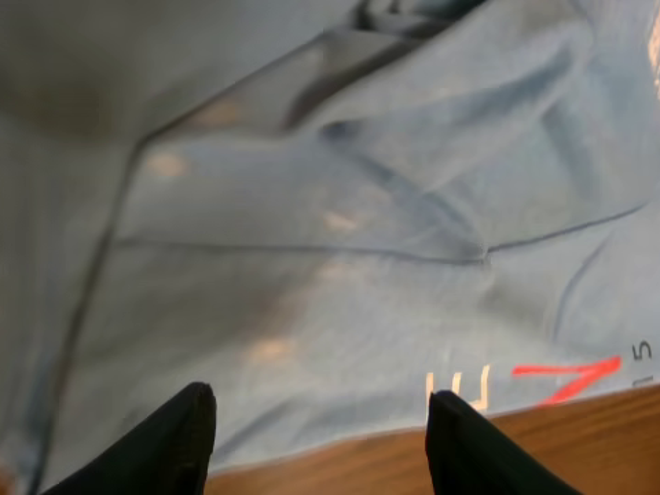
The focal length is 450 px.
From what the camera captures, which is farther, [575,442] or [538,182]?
[575,442]

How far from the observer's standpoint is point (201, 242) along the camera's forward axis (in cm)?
14.7

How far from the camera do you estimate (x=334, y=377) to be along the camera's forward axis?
0.188 meters

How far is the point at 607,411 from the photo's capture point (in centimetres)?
25.7

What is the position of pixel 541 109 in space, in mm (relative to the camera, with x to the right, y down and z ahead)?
(75, -49, 159)

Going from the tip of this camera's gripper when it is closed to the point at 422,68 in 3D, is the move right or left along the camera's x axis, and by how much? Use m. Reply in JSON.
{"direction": "right", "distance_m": 0.031}

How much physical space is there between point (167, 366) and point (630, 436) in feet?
0.921

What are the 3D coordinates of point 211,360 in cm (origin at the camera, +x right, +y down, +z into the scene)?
(-4.5, 4.3, 16.8)

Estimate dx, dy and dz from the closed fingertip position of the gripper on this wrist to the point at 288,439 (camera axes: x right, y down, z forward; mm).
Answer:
(-17, 51, 101)

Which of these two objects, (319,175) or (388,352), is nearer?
(319,175)

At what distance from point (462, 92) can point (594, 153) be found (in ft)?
0.215

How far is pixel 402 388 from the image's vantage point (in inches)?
7.93

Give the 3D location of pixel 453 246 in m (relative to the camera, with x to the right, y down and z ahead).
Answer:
(0.048, 0.000, 0.175)

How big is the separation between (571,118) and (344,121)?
0.087 metres

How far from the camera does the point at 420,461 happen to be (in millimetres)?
229

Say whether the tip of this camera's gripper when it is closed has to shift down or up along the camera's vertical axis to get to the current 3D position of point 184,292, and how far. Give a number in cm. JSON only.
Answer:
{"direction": "up", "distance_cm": 1.9}

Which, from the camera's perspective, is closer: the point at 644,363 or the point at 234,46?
the point at 234,46

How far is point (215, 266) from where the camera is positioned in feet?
0.498

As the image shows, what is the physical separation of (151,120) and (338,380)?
0.408 ft

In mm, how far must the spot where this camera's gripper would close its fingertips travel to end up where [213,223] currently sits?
75

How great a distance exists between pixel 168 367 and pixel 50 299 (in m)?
0.047

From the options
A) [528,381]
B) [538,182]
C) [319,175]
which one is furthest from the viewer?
[528,381]

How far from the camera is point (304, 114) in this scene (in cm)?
13.8

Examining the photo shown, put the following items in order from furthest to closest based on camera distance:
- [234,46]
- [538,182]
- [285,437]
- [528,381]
[528,381] → [285,437] → [538,182] → [234,46]

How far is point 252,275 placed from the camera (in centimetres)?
15.7

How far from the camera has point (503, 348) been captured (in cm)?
20.8
